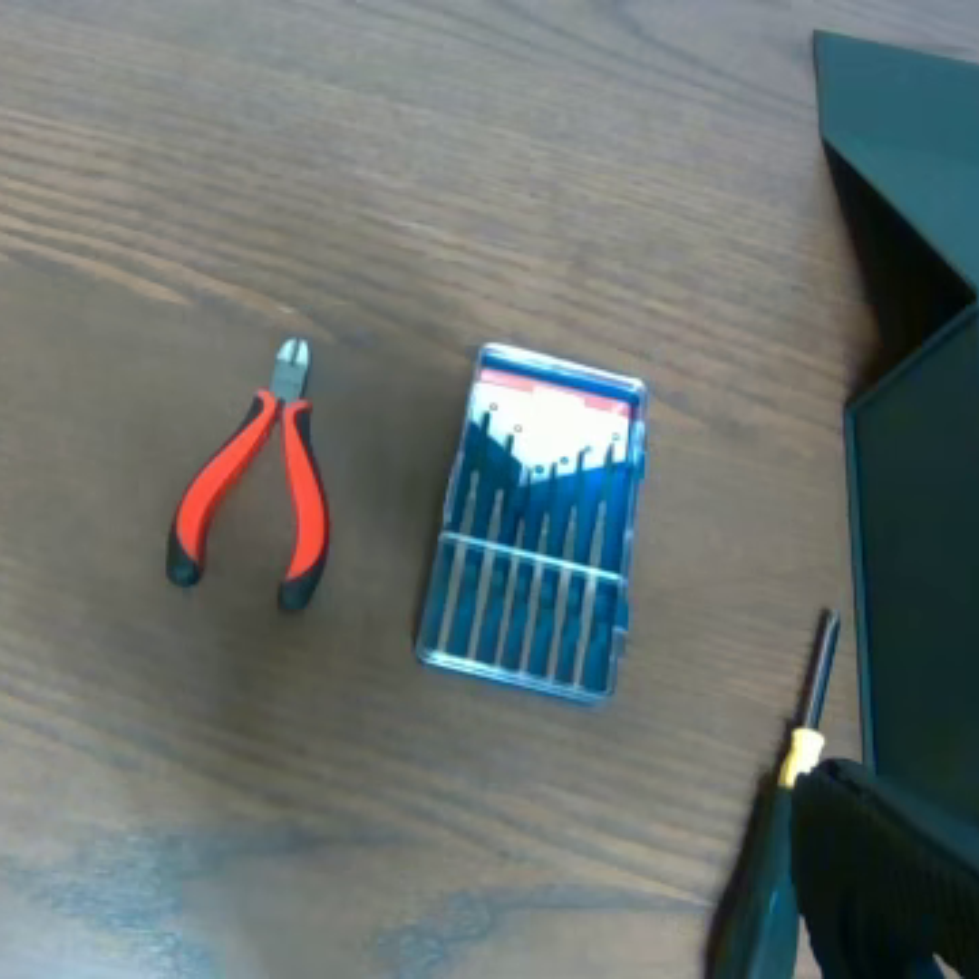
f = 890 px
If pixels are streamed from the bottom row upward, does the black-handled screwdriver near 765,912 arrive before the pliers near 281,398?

yes

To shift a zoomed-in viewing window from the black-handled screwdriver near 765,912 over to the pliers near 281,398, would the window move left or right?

left

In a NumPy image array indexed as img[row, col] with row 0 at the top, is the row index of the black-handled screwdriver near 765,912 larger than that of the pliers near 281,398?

yes

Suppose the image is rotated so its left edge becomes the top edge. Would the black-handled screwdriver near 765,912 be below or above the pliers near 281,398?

below

